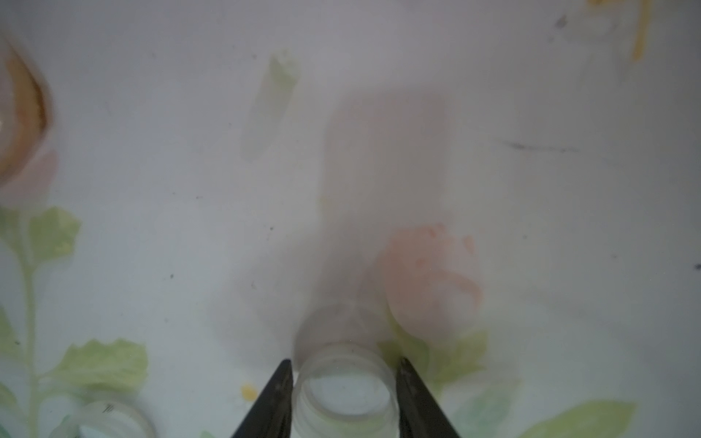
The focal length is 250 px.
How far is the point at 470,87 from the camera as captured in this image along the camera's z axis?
0.221 ft

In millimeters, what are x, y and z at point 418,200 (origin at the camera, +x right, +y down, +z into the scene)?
(23, -8, 77)

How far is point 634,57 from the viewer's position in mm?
62

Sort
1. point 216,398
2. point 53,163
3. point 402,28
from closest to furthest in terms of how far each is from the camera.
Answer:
point 402,28 → point 53,163 → point 216,398

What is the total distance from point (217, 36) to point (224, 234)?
56mm

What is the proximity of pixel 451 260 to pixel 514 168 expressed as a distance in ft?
0.103

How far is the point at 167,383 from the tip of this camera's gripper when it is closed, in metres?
0.080

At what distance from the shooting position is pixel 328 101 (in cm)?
7.2

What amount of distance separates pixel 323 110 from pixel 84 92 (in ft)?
0.254

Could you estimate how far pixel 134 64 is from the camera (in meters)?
0.074

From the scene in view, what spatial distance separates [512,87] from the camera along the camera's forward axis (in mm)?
67

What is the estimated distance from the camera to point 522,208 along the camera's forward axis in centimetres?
7.4

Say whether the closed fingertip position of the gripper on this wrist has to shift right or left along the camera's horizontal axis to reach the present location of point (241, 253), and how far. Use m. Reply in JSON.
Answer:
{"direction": "left", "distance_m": 0.037}

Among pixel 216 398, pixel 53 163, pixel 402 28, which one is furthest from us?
pixel 216 398

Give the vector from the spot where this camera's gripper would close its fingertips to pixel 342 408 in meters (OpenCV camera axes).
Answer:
(-0.001, 0.017, 0.003)

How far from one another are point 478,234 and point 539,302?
3.1cm

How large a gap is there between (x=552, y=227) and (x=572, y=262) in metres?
0.013

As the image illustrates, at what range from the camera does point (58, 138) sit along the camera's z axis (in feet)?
0.272

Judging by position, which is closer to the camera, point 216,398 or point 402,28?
point 402,28

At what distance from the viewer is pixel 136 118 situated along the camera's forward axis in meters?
0.079

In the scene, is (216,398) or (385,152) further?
(216,398)

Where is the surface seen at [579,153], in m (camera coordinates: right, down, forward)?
(0.066, -0.020, 0.069)

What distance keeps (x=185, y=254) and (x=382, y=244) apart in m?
0.071

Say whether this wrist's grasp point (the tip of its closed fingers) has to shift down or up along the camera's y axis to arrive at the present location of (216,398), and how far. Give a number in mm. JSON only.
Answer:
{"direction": "down", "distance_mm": 19}

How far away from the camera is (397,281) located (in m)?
0.084

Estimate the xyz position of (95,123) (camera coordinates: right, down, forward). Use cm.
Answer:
(-8.2, -3.2, 8.0)
